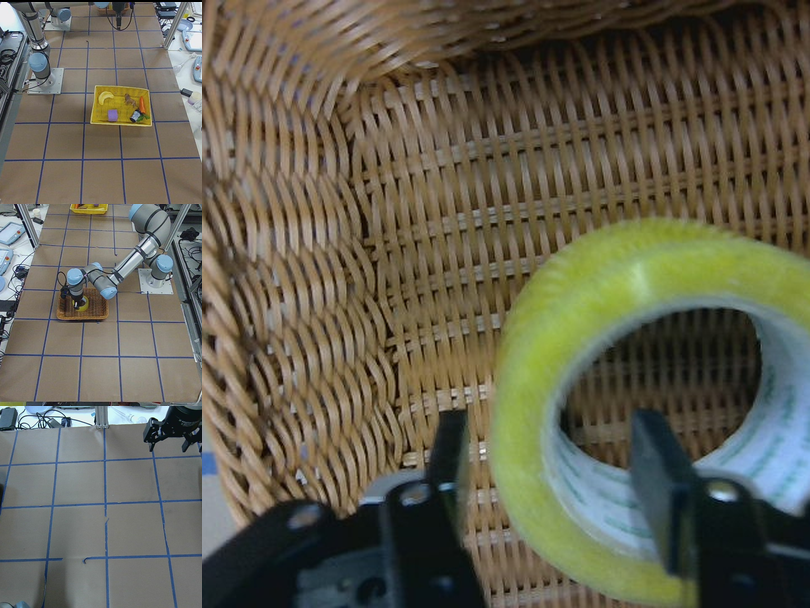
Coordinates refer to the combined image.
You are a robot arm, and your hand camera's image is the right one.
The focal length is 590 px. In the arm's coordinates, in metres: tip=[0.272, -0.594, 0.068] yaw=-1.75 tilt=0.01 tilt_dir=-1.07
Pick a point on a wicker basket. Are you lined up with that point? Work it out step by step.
Wicker basket: at (284, 318)
Spot straight below the gripper: (552, 445)
Gap right in the picture ≈ -0.078 m
Gap up in the picture ≈ 0.032 m
Picture right, in the arm's axes = (cos(yaw), sin(yaw)) = (cos(-1.75), sin(-1.75)) = (-0.178, -0.984)
Picture up, in the arm's axes = (-sin(yaw), cos(yaw)) = (0.984, -0.178)
Move = gap right × picture right + gap up × picture up = -0.078 × (-0.178, -0.984) + 0.032 × (0.984, -0.178) = (0.045, 0.071) m
New position = tip + move = (0.272, -0.594) + (0.045, 0.071) = (0.317, -0.523) m
Length of the move = √(0.045² + 0.071²) = 0.084 m
Lined up (within 0.02 m)? 0.084 ≥ 0.02, so no
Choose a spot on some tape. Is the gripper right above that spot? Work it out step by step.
Tape: at (704, 291)
Spot straight below the gripper: (552, 445)
Gap right in the picture ≈ 0.037 m
Gap up in the picture ≈ 0.042 m
Picture right, in the arm's axes = (cos(yaw), sin(yaw)) = (cos(-1.75), sin(-1.75)) = (-0.178, -0.984)
Picture up, in the arm's axes = (-sin(yaw), cos(yaw)) = (0.984, -0.178)
Move = gap right × picture right + gap up × picture up = 0.037 × (-0.178, -0.984) + 0.042 × (0.984, -0.178) = (0.035, -0.044) m
New position = tip + move = (0.272, -0.594) + (0.035, -0.044) = (0.307, -0.638) m
Length of the move = √(0.035² + (-0.044)²) = 0.056 m
Lined up (within 0.02 m)? 0.056 ≥ 0.02, so no
